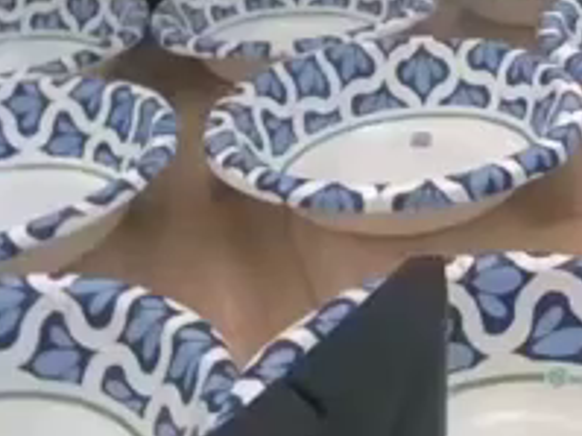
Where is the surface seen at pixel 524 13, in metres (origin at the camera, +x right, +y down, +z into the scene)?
(0.154, -0.134, 0.603)

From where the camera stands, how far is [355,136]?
51.0cm

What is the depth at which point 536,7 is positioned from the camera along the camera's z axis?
1.946ft

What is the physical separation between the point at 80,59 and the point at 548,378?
0.408 metres

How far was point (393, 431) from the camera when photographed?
68mm

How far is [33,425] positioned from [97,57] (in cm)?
34.0

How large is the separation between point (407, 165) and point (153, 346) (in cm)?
19.5

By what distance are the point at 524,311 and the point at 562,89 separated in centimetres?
16.4

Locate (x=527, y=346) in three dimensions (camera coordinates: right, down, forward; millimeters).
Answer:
(81, 44, 323)

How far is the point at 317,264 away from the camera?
1.334ft

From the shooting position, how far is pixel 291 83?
0.505 metres

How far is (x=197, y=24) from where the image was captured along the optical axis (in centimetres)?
64.2

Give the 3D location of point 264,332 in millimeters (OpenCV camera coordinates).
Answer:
(-9, 43, 377)

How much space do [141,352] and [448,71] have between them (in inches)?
10.10

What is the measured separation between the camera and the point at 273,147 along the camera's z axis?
1.590ft

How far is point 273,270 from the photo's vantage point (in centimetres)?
41.1

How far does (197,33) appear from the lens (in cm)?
63.5

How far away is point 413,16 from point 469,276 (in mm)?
309
